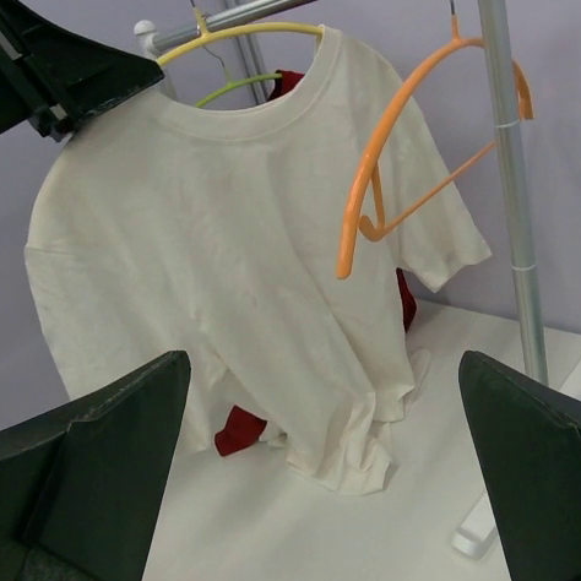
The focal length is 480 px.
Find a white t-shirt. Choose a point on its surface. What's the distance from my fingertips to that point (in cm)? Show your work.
Where the fingertips would meet: pixel (322, 362), depth ≈ 14.9 cm
White t-shirt: pixel (185, 226), depth ≈ 42.2 cm
Forward = object depth − fingertip depth = 42.2 − 14.9 = 27.3 cm
Right of the fingertips ≈ -12.4 cm
Down from the fingertips ≈ -8.4 cm
Distance = √(forward² + right² + down²) = √(27.3² + (-12.4)² + (-8.4)²) = 31.1 cm
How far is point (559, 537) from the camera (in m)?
0.087
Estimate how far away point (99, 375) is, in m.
0.399
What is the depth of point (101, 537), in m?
0.093
